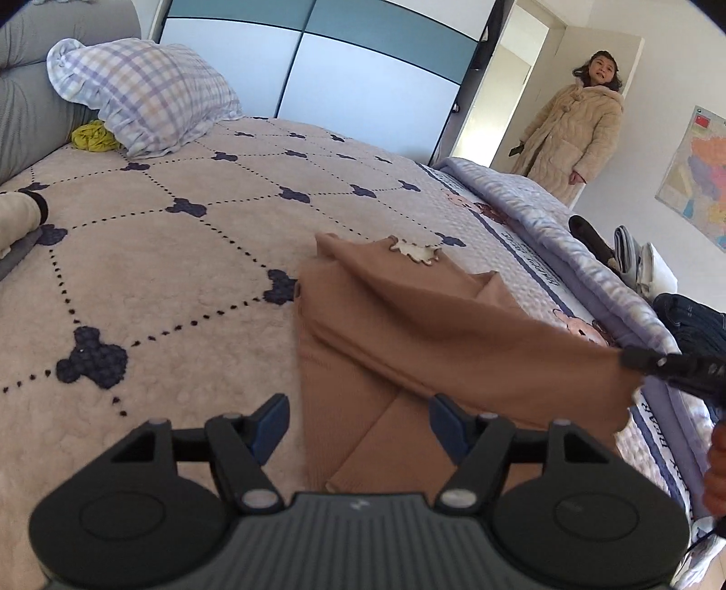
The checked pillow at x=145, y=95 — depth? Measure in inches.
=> It's roughly 18.4 in from the lens.
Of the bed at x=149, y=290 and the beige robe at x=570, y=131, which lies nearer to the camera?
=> The bed, I think.
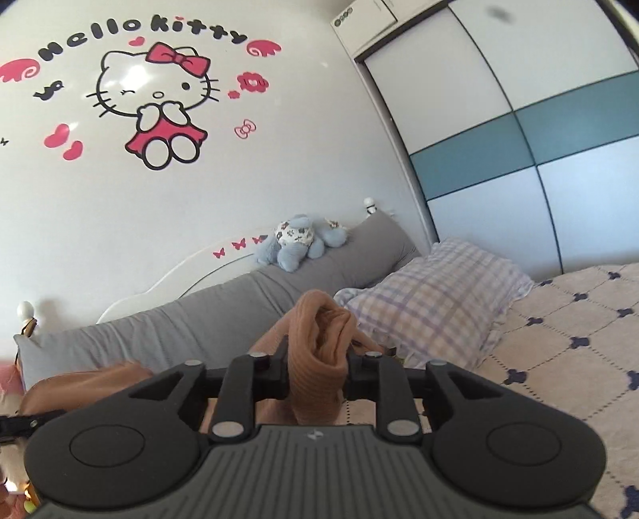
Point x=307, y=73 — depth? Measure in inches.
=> It's roughly 52.7 in from the lens.
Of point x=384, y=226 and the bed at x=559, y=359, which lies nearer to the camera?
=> The bed at x=559, y=359, I think.
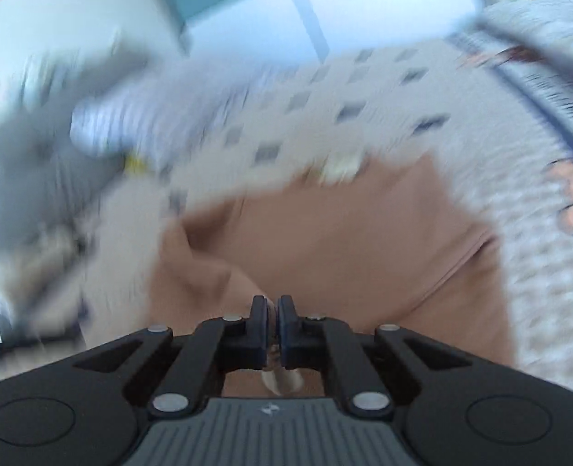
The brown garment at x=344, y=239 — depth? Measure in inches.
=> It's roughly 12.5 in from the lens.
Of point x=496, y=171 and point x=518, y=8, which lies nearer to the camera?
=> Point x=496, y=171, I think.
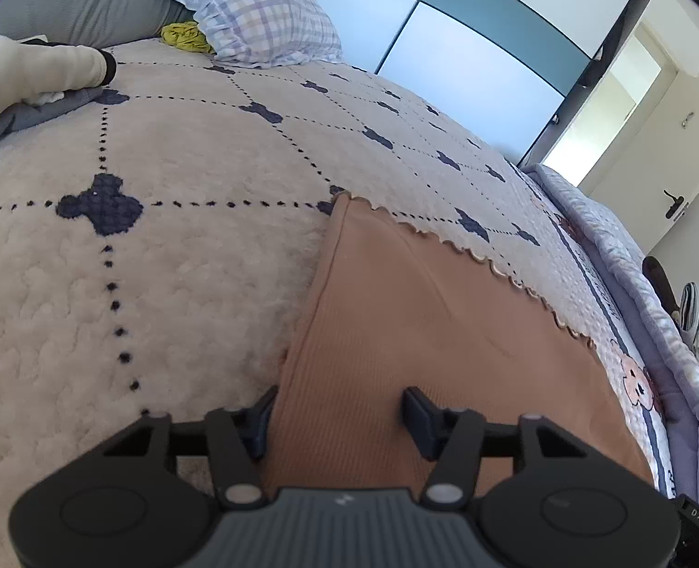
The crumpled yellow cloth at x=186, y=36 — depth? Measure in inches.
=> It's roughly 20.6 in from the lens.
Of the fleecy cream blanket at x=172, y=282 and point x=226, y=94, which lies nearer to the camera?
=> The fleecy cream blanket at x=172, y=282, I think.
